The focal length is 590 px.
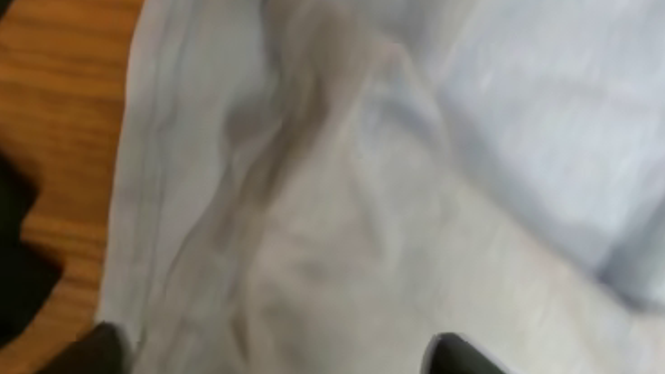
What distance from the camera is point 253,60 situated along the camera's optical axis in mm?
166

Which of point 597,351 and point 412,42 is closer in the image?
point 412,42

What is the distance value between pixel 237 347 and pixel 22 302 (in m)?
0.068

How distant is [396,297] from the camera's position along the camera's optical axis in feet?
0.590

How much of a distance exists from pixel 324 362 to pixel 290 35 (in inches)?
3.86

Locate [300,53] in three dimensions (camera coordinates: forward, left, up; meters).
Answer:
(0.166, 0.009, 0.038)

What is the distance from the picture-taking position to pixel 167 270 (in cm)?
17.9

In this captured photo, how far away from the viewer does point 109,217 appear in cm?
17.8

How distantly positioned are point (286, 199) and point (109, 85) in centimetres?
6.3

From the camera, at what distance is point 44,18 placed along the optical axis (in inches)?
6.43

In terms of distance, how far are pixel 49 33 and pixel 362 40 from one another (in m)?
0.092

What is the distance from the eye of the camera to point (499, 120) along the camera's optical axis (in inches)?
6.72

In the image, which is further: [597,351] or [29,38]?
[597,351]

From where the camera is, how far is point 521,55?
16.6cm

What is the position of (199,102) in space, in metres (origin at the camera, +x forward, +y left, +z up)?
(0.169, 0.039, 0.025)

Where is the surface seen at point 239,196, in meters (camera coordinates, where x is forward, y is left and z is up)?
(0.174, 0.028, -0.003)

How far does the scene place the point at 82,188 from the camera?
17.6cm

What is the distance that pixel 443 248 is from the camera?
178 millimetres

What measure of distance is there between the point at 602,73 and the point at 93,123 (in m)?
0.147

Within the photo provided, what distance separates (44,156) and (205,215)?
0.175 ft
